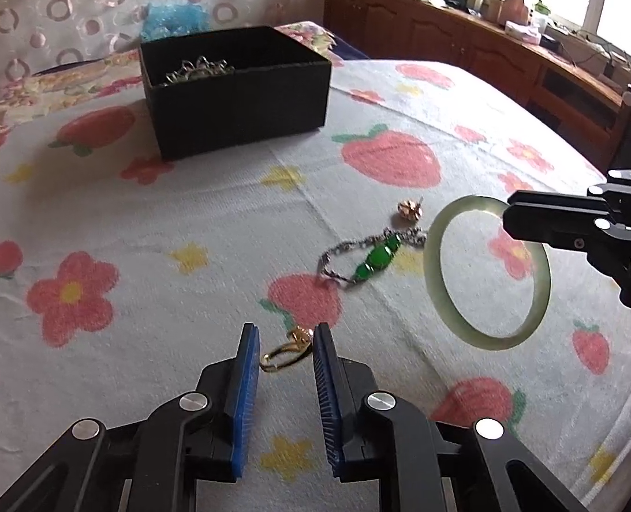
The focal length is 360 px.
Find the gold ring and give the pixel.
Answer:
(284, 352)

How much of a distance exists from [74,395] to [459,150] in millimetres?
313

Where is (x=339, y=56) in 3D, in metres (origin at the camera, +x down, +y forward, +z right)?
(-0.734, 1.161, 0.102)

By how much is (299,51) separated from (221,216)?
16.1 centimetres

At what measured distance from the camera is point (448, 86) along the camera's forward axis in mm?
379

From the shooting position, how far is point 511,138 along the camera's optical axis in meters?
0.31

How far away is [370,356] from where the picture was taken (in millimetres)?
149

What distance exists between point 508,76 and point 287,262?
1.42m

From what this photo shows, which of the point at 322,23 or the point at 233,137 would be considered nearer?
the point at 233,137

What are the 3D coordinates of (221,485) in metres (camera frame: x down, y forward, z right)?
(0.084, 0.106, -0.032)

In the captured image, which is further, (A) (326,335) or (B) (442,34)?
(B) (442,34)

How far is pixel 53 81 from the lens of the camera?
90.5 cm

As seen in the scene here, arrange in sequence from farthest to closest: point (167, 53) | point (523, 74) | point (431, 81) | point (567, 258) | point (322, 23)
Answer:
point (322, 23)
point (523, 74)
point (431, 81)
point (167, 53)
point (567, 258)

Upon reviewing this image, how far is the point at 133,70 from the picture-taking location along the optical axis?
988 mm

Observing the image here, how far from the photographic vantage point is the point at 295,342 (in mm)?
150

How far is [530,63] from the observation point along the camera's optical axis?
1.01 meters

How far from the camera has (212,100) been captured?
0.667ft

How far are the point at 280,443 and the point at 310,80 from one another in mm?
221
